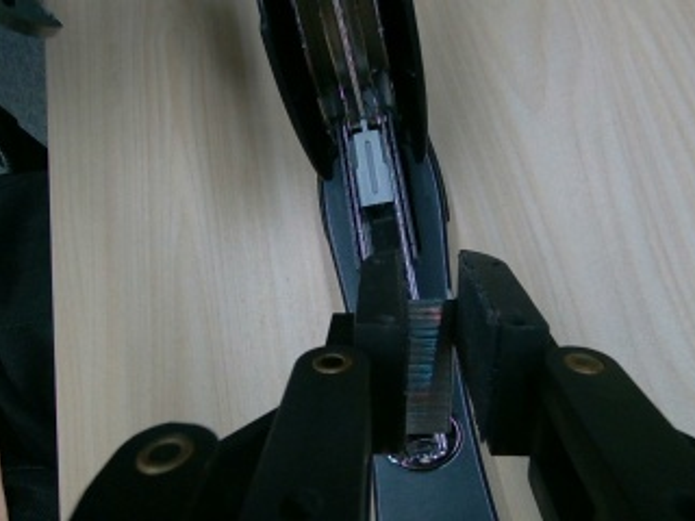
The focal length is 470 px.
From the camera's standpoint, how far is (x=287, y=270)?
0.213 meters

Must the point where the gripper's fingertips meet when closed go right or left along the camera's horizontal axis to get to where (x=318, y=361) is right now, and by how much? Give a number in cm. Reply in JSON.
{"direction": "left", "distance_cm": 2.3}

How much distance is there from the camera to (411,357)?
10.3cm

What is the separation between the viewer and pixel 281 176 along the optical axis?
0.735 feet

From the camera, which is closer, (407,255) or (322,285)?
(407,255)

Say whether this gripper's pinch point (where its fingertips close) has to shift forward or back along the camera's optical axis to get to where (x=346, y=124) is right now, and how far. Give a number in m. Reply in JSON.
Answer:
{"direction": "forward", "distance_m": 0.064}

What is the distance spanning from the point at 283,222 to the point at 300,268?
23mm

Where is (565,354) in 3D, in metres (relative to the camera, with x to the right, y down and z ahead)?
(0.034, 0.015, 0.071)

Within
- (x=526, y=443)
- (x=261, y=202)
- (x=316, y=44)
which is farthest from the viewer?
(x=261, y=202)

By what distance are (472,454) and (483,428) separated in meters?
0.101

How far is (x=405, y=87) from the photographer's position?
0.162 m

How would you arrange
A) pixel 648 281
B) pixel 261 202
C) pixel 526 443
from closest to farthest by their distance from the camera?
pixel 526 443 → pixel 648 281 → pixel 261 202

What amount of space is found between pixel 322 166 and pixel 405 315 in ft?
0.359

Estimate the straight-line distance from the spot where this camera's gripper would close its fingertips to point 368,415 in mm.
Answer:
54

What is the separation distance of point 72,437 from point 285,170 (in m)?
0.150

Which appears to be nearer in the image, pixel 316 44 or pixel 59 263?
pixel 316 44

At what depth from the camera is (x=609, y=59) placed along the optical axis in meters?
0.206

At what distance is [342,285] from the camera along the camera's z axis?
0.193 metres

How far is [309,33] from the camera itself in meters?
0.157

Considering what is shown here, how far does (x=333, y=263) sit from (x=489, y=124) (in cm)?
9.5

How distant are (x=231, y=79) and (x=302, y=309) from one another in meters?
0.123

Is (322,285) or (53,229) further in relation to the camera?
(53,229)

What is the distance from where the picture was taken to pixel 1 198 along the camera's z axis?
0.937 ft

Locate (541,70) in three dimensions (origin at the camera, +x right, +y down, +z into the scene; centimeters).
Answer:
(9.0, -8.8, 21.1)

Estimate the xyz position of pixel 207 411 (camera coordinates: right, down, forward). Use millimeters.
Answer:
(-59, 64, 207)

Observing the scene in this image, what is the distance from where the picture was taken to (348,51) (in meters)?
0.165

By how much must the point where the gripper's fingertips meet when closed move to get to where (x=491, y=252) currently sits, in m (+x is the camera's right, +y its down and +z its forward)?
(0.043, -0.010, 0.087)
